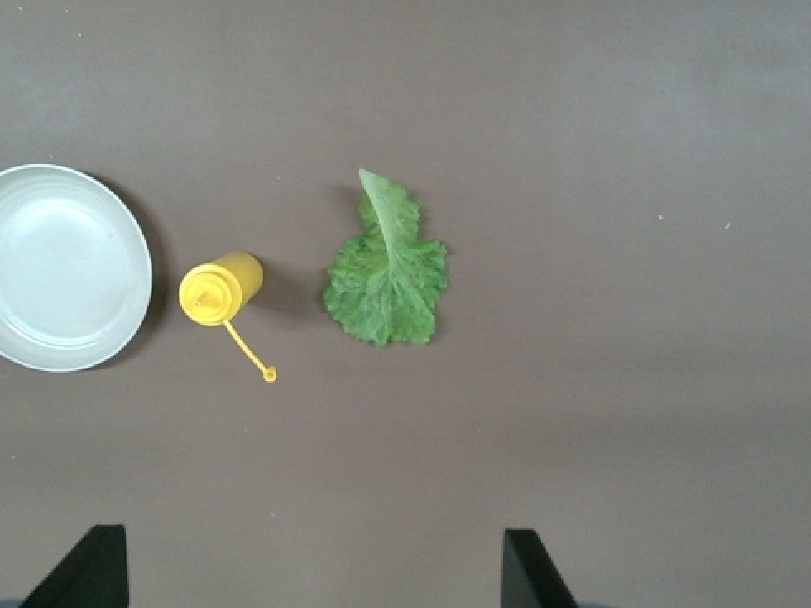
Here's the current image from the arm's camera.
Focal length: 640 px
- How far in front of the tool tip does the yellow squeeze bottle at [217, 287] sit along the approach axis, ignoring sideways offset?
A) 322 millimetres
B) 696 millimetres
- A) 322 millimetres
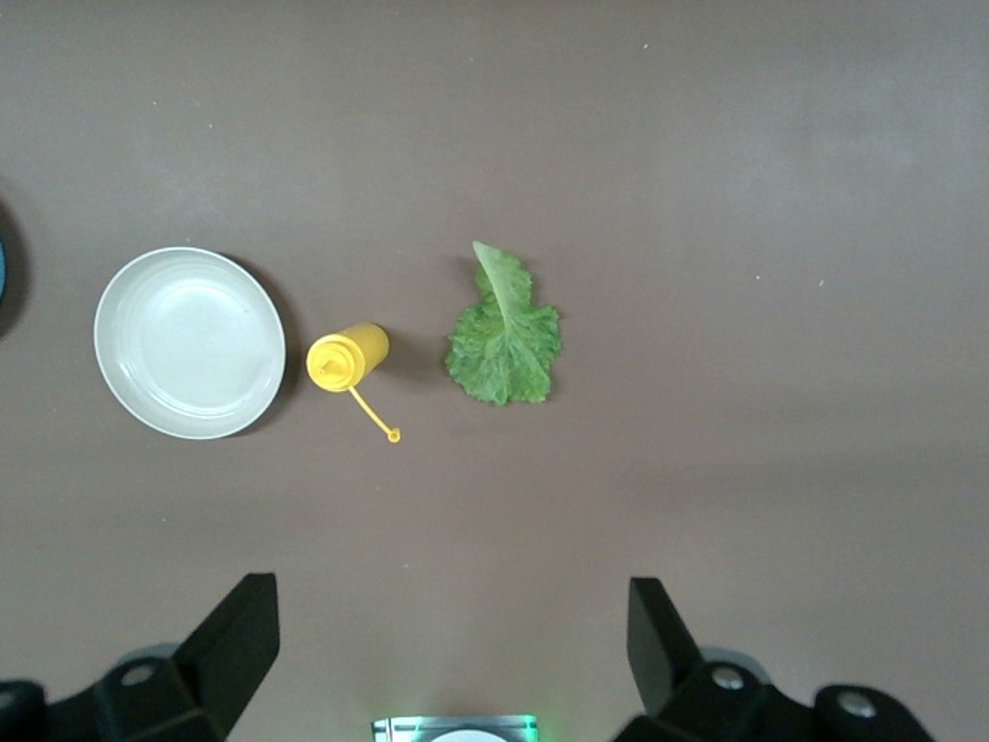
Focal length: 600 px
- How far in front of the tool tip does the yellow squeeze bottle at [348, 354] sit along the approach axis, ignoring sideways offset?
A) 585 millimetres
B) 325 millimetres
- B) 325 millimetres
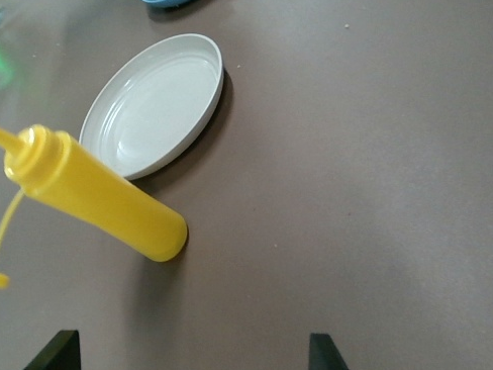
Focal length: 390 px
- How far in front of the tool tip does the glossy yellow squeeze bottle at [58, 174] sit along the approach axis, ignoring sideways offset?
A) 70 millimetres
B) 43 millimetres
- A) 70 millimetres
